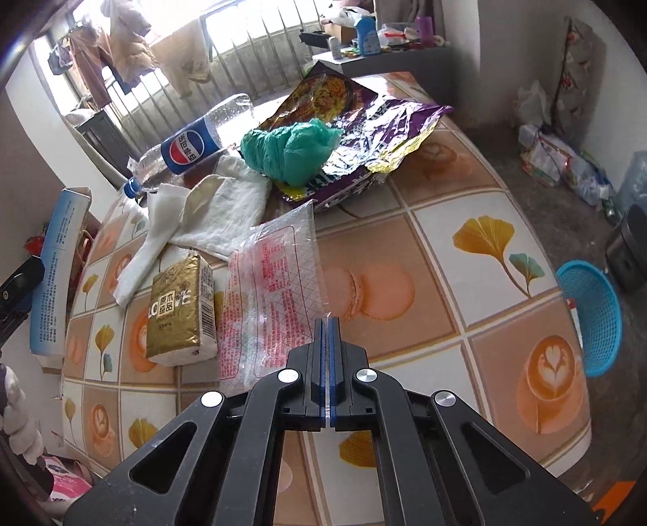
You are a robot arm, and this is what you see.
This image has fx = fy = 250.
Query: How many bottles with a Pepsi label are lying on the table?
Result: There is one bottle with a Pepsi label on the table.
Query: For this photo, is the tiled tablecloth @ 465,324 or the gold tissue pack @ 182,312 closer to the camera? Reply in plain English.
Result: The tiled tablecloth is closer to the camera.
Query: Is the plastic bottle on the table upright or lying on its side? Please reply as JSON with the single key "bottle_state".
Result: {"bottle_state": "lying on its side"}
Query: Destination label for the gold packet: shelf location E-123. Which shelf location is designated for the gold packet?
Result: Shelf location E-123.
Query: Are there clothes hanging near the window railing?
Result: Yes, clothes are hanging there.
